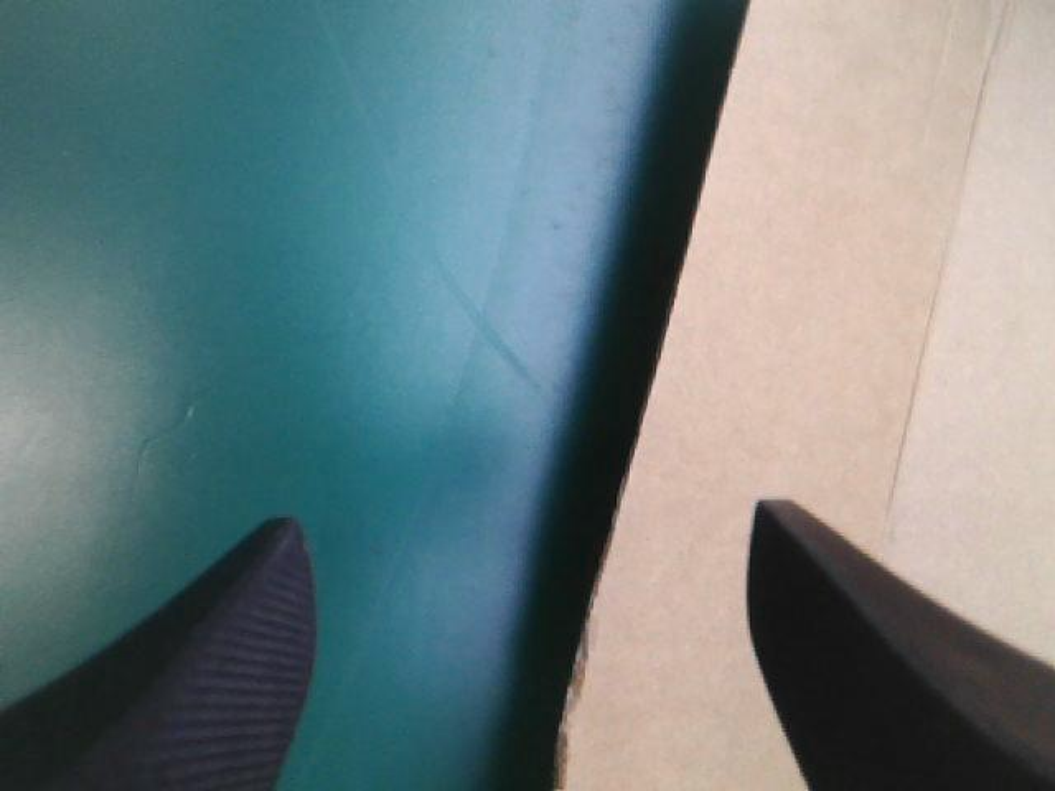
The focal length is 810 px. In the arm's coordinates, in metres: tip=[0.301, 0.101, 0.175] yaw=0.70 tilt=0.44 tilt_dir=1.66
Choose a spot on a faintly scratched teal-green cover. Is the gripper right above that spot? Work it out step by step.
Faintly scratched teal-green cover: at (342, 254)
Spot straight below the gripper: (429, 474)
Offset right in the picture ≈ -0.021 m
Offset up in the picture ≈ 0.057 m
Picture right, in the arm's axes = (cos(yaw), sin(yaw)) = (cos(0.70), sin(0.70)) = (0.765, 0.644)
Picture up, in the arm's axes = (-sin(yaw), cos(yaw)) = (-0.644, 0.765)
Move = offset right * picture right + offset up * picture up = -0.021 * (0.765, 0.644) + 0.057 * (-0.644, 0.765) = (-0.053, 0.030) m
New position = tip + move = (0.301, 0.101) + (-0.053, 0.030) = (0.248, 0.131) m
Length of the move = sqrt((-0.053)^2 + 0.030^2) = 0.061 m
Lined up (within 0.02 m)? 0.061 >= 0.02, so no
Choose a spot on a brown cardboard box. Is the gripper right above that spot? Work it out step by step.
Brown cardboard box: at (859, 361)
Spot straight below the gripper: (429, 474)
Offset right in the picture ≈ 0.128 m
Offset up in the picture ≈ 0.025 m
Picture right, in the arm's axes = (cos(yaw), sin(yaw)) = (cos(0.70), sin(0.70)) = (0.765, 0.644)
Picture up, in the arm's axes = (-sin(yaw), cos(yaw)) = (-0.644, 0.765)
Move = offset right * picture right + offset up * picture up = 0.128 * (0.765, 0.644) + 0.025 * (-0.644, 0.765) = (0.082, 0.102) m
New position = tip + move = (0.301, 0.101) + (0.082, 0.102) = (0.383, 0.203) m
Length of the move = sqrt(0.082^2 + 0.102^2) = 0.131 m
Lined up (within 0.02 m)? 0.131 >= 0.02, so no
